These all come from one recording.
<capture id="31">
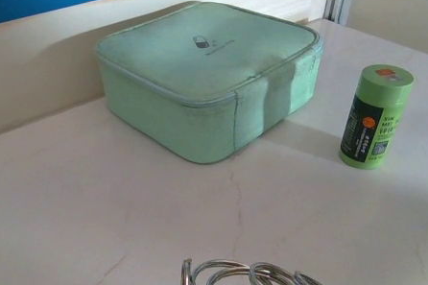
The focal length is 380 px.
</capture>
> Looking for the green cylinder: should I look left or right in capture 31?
right
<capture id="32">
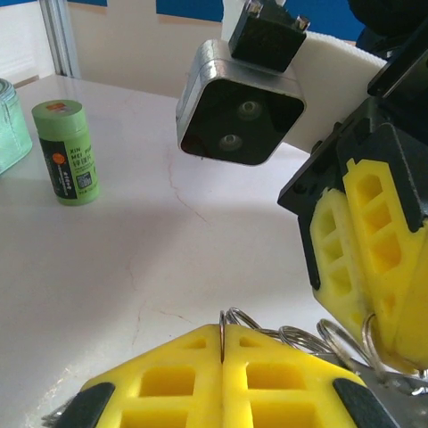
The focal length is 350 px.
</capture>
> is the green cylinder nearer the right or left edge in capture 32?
left
